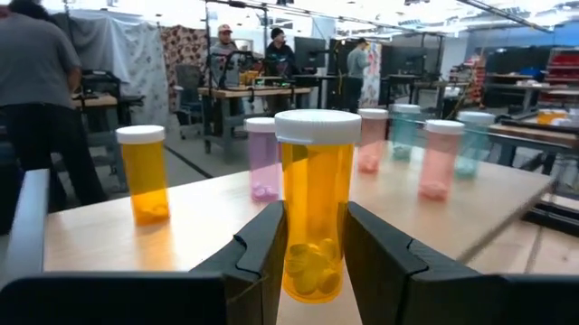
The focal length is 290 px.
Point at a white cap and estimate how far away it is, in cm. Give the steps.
Pixel: (306, 126)
Endpoints: (276, 126), (360, 126)
Apparent size = 360 - 276 = 84 px
True size: about 2.5 cm
Depth = focal length * true size / apparent size = 290 * 2.5 / 84 = 8.6 cm
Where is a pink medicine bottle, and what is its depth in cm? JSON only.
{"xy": [260, 125], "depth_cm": 21.3}
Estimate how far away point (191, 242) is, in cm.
17.2
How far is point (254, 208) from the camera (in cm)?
21.5
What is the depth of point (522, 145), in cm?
126.0
